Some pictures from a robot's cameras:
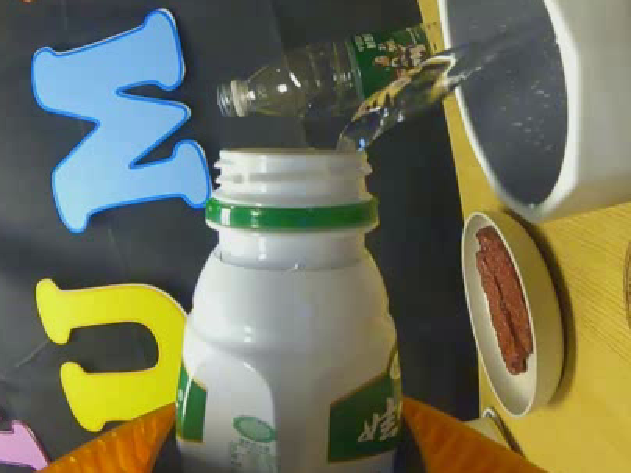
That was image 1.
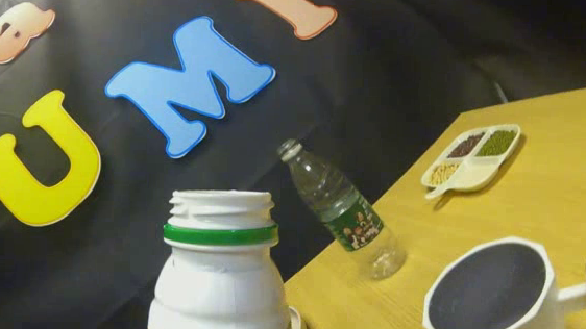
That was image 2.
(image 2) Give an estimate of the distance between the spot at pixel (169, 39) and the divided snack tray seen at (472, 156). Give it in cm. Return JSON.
{"estimate_cm": 70.6}
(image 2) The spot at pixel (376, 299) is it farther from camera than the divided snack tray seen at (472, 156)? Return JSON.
{"estimate": false}
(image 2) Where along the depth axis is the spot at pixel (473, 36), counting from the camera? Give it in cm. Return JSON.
{"estimate_cm": 84.1}
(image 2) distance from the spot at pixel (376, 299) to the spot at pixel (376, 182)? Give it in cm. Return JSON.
{"estimate_cm": 50.2}
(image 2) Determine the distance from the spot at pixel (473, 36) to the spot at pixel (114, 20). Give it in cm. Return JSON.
{"estimate_cm": 97.4}
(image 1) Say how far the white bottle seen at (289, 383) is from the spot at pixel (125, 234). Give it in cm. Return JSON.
{"estimate_cm": 72.6}
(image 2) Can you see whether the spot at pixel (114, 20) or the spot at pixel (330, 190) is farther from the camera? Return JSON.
{"estimate": "spot at pixel (114, 20)"}
